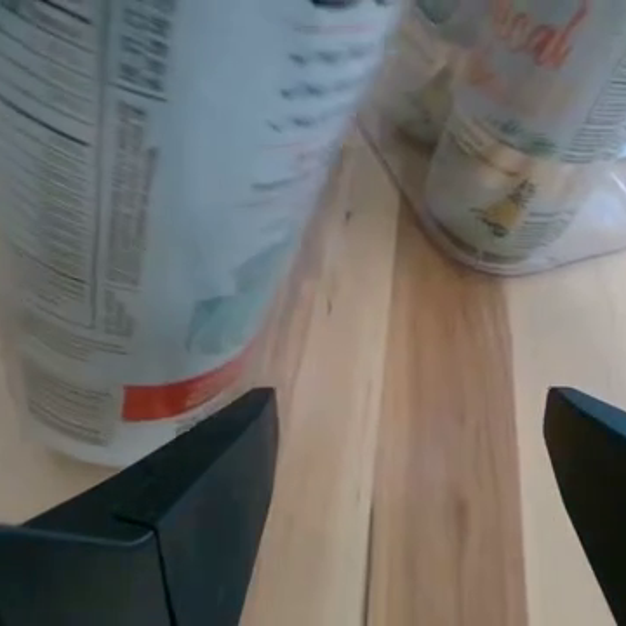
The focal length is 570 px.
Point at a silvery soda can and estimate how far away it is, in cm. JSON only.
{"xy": [571, 63], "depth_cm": 14.5}
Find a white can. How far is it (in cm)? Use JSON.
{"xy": [157, 110], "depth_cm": 7.2}
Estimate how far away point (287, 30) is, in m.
0.07
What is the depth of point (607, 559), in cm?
8.4
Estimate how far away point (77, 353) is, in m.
0.11
